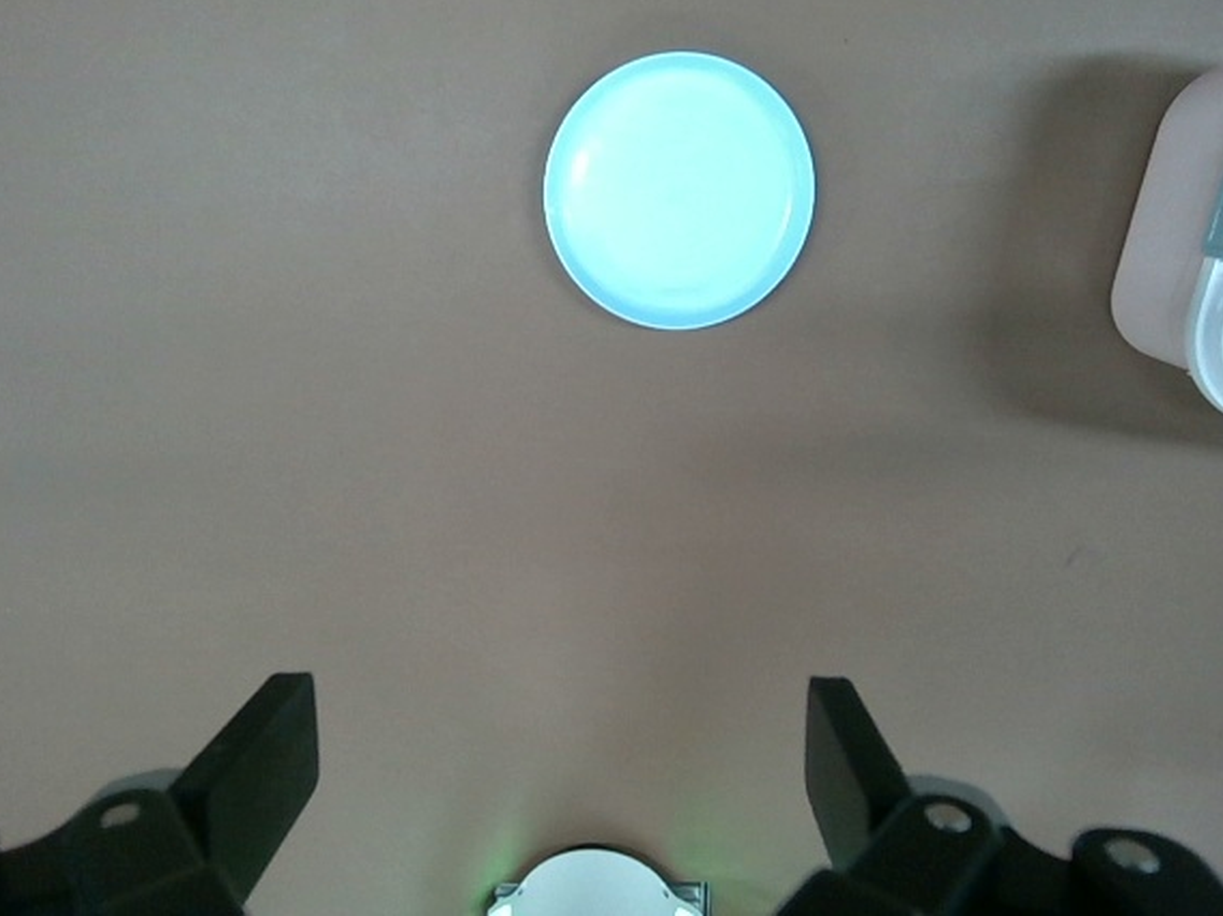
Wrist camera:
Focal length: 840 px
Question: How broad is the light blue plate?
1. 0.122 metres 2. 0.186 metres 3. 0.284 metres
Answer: 2

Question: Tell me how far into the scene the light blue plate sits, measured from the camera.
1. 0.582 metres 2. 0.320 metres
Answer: 1

